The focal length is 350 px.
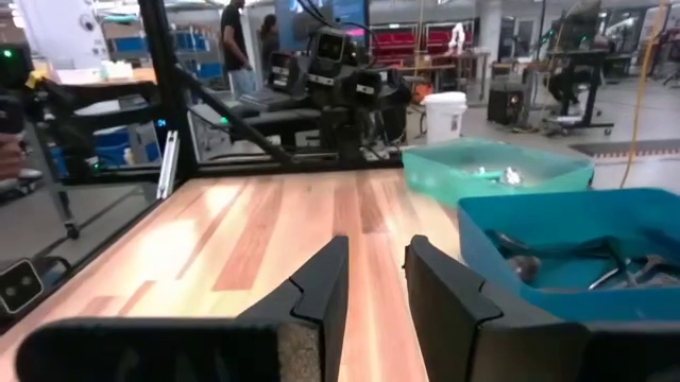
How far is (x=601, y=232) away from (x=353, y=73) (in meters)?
0.43

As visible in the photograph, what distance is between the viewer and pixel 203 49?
316.0 centimetres

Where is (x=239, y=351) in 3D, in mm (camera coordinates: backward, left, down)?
(-35, 11, 16)

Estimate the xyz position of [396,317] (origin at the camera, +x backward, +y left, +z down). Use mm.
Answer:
(-315, -49, 115)

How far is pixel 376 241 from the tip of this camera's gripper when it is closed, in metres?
0.33

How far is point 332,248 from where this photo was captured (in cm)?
9.4

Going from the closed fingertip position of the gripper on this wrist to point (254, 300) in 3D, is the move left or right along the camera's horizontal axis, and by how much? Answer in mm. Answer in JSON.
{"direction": "left", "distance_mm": 98}

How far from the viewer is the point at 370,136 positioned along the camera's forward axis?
0.74 m

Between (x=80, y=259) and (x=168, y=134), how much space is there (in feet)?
1.25

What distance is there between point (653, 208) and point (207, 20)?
3.54 m

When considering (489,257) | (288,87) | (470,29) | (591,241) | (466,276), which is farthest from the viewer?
(470,29)

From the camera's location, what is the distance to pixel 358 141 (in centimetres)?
72.2

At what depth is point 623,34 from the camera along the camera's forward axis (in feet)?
13.22

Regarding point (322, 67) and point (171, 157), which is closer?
point (322, 67)

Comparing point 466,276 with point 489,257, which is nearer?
point 466,276

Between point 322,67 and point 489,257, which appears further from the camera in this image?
point 322,67

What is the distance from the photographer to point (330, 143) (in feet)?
2.44

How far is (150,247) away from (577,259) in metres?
0.51

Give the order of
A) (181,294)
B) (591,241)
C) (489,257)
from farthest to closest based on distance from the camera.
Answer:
(591,241) → (181,294) → (489,257)

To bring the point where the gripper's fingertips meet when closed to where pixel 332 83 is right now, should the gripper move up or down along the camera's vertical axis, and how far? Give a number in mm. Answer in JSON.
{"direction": "up", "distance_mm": 201}

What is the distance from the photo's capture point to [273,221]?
0.49m

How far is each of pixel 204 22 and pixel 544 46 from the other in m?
3.72

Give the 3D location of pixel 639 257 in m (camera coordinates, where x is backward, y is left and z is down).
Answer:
(-0.382, -0.331, 0.072)

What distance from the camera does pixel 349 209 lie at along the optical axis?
527 mm

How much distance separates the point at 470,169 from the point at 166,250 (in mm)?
557

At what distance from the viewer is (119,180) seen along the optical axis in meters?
0.71

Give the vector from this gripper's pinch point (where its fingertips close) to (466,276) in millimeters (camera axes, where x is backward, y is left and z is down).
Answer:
(33, -17, 0)
